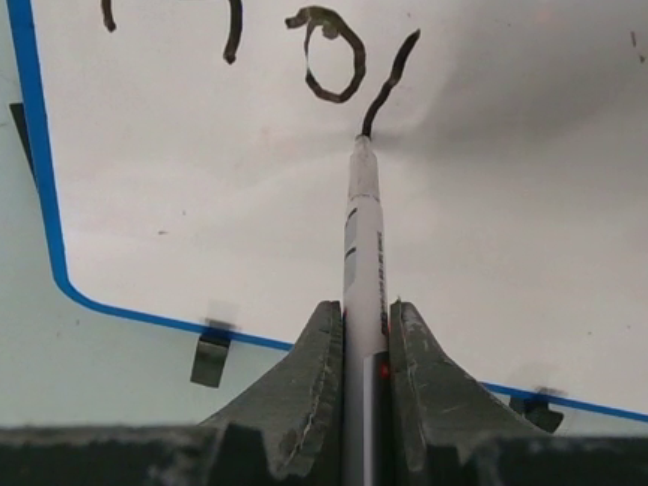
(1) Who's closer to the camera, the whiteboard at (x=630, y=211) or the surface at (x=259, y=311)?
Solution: The whiteboard at (x=630, y=211)
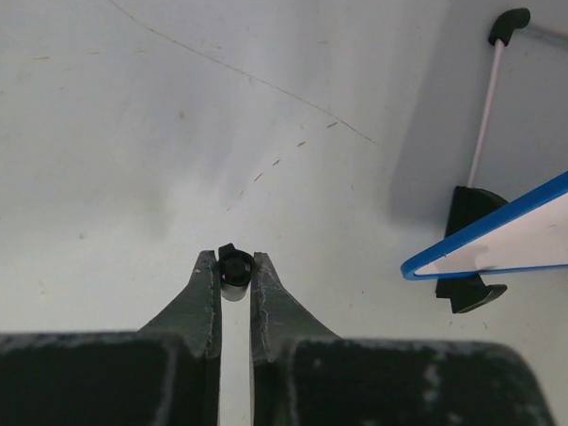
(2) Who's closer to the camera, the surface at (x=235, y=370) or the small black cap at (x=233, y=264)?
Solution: The small black cap at (x=233, y=264)
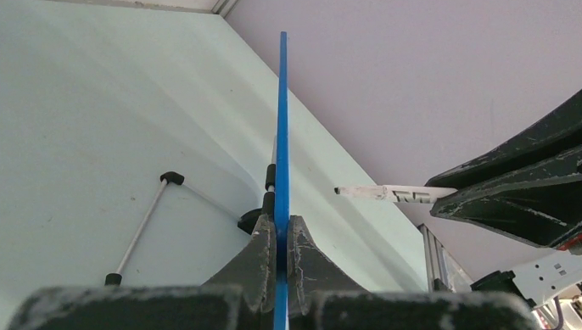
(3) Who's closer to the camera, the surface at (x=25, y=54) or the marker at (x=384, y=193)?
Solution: The marker at (x=384, y=193)
